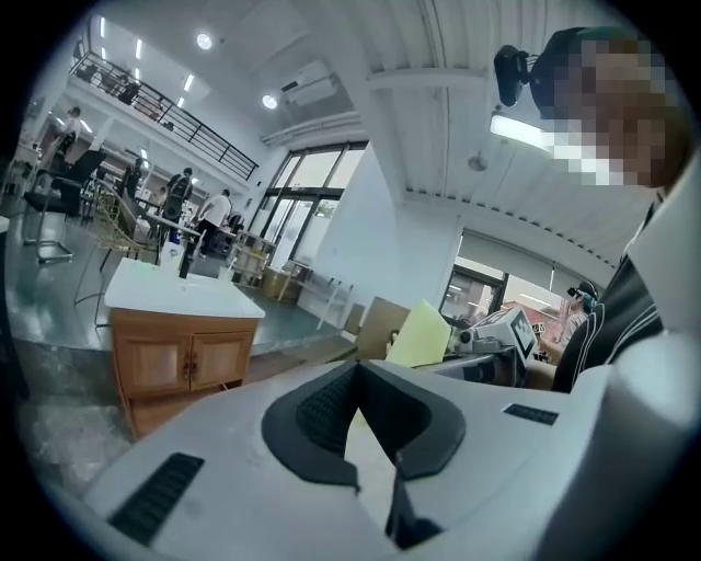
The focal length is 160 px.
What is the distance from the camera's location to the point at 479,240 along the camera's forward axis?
2.271 m

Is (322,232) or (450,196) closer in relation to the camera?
(450,196)

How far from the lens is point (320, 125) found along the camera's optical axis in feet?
12.082

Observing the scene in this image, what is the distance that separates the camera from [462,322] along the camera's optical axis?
2207 millimetres

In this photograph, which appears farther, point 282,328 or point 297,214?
point 297,214

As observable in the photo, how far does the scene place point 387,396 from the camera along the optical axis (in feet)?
0.244

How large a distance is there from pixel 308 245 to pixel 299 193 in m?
1.745

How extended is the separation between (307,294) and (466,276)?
266.1 centimetres

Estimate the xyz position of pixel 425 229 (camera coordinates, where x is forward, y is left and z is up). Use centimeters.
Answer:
(248.5, -115.6, 77.9)

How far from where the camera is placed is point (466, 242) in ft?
7.698

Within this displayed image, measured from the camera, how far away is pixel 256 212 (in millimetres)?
4704

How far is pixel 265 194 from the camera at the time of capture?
4795 mm

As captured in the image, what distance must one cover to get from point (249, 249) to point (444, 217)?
3222 millimetres

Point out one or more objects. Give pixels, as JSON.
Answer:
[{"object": "cabinet", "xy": [187, 363]}]

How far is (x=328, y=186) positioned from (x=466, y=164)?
3240 mm

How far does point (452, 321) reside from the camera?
223.5 centimetres

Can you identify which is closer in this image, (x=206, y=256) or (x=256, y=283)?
(x=256, y=283)

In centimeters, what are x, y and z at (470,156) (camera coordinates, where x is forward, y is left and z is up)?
(139.6, -133.1, 139.2)
